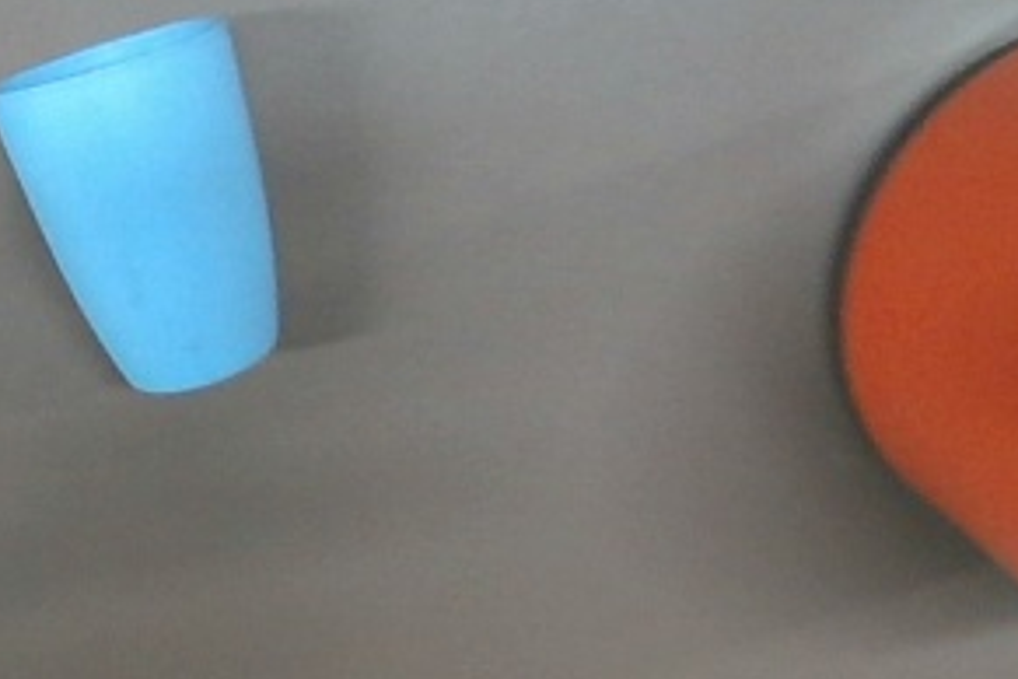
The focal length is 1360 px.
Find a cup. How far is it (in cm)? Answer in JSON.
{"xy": [131, 148], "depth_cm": 40.1}
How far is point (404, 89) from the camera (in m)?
0.452
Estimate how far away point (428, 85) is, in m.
0.451
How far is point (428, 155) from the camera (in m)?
0.460
